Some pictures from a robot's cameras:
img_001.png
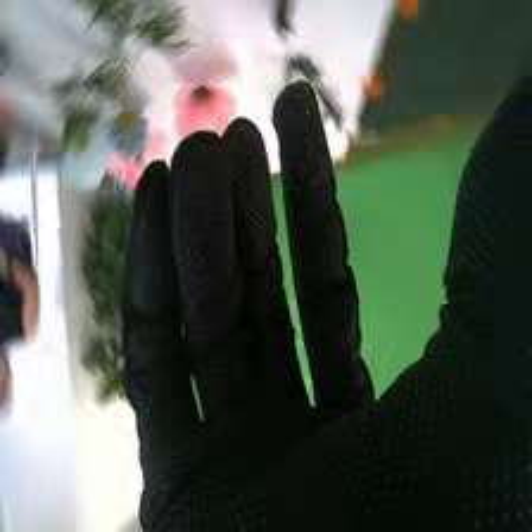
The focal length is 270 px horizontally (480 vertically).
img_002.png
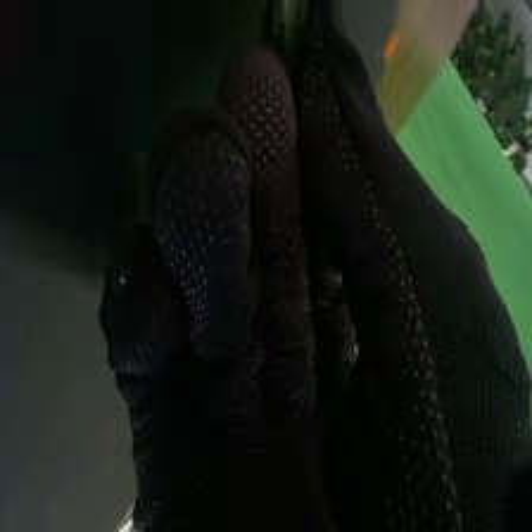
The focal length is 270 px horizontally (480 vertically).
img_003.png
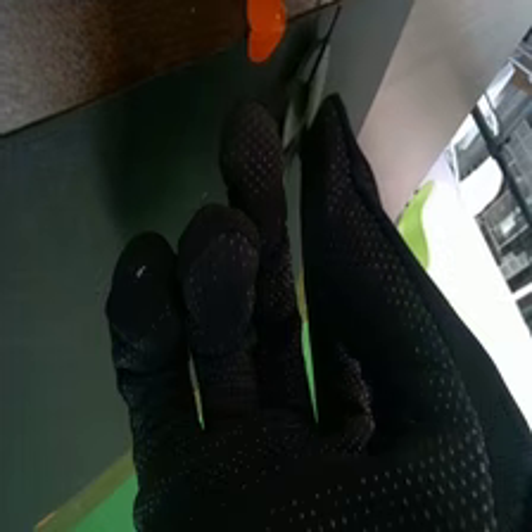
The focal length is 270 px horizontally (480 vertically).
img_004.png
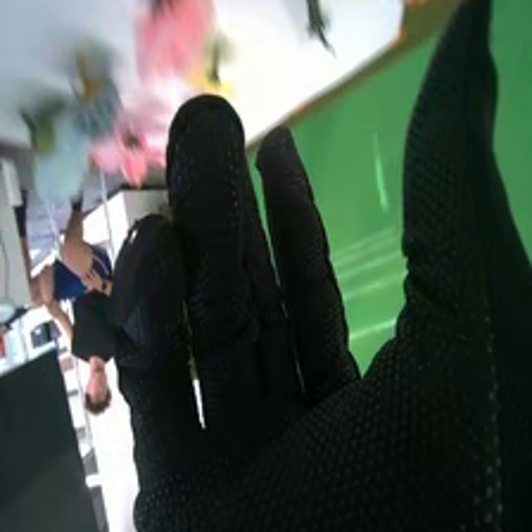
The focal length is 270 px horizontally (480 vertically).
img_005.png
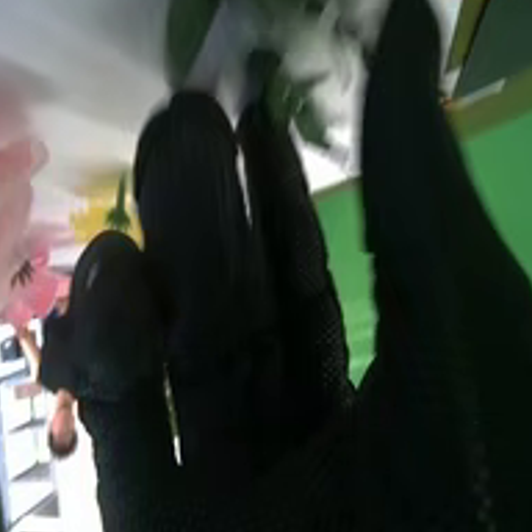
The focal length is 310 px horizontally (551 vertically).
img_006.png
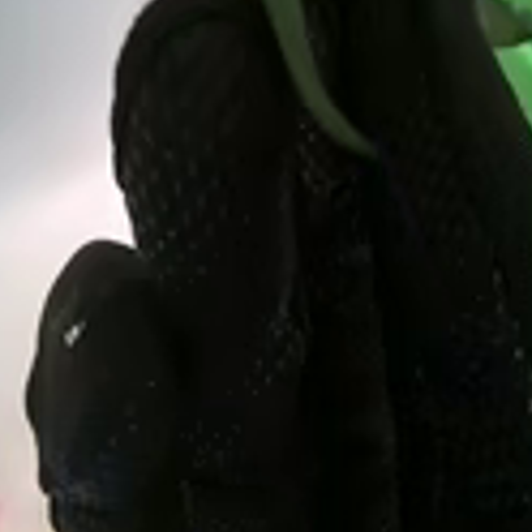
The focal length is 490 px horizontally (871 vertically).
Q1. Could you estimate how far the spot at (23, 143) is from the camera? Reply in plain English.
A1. Looking through the camera, the spot at (23, 143) is about 13cm away.

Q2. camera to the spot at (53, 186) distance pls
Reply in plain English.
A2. The estimated depth of the spot at (53, 186) from the camera is 15cm.

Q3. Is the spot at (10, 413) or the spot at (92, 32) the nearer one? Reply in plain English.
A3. Out of the spot at (10, 413) and the spot at (92, 32), closest to the camera is the spot at (92, 32).

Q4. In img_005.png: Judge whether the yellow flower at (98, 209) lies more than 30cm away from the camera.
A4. no

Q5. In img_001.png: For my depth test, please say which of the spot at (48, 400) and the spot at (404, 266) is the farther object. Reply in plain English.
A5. Of the spot at (48, 400) and the spot at (404, 266), the camera is farther from the spot at (48, 400).

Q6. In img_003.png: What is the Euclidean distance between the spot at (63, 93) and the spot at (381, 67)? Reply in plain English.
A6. Between the spot at (63, 93) and the spot at (381, 67), the distance is 15cm.

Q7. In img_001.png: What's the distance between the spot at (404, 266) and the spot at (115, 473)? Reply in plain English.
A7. The estimated distance from the spot at (115, 473) to the spot at (404, 266) is 325cm.

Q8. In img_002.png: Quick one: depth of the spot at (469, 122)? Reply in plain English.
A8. The camera sees the spot at (469, 122) at a depth of 117cm.

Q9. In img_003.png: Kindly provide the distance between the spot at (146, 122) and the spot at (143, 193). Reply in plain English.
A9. Straight-line distance, the spot at (146, 122) to the spot at (143, 193): 2cm.

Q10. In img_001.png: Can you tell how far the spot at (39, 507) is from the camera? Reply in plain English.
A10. Looking through the camera, the spot at (39, 507) is about 250cm away.

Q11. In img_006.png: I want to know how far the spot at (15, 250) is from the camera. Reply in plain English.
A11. Seen from the camera, the spot at (15, 250) lies at a depth of 15cm.

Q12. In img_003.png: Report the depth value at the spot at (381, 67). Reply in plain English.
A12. From where the picture was taken, the spot at (381, 67) is about 15cm away.

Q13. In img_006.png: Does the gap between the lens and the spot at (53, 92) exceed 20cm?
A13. no

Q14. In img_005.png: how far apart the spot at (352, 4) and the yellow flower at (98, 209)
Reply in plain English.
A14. A straight line from the spot at (352, 4) to the yellow flower at (98, 209) would be 13cm long.

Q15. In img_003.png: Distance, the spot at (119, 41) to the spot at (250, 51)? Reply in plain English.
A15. Straight-line distance, the spot at (119, 41) to the spot at (250, 51): 4cm.

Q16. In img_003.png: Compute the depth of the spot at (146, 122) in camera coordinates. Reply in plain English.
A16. From the lens, the spot at (146, 122) is about 9cm away.

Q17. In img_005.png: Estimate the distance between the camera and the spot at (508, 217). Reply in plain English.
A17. The z-distance from the camera to the spot at (508, 217) is 33cm.

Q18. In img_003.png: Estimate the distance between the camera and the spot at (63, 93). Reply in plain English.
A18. The camera sees the spot at (63, 93) at a depth of 7cm.

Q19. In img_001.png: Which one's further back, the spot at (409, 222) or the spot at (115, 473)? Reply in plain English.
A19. Between the spot at (409, 222) and the spot at (115, 473), the greater distance from the camera belongs to the spot at (115, 473).

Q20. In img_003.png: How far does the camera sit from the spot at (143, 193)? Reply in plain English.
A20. The camera is separated from the spot at (143, 193) by 10cm.

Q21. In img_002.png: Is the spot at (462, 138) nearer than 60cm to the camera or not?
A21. no

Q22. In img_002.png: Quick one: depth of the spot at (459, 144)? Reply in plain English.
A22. Measured from the camera, the spot at (459, 144) is 117cm away.

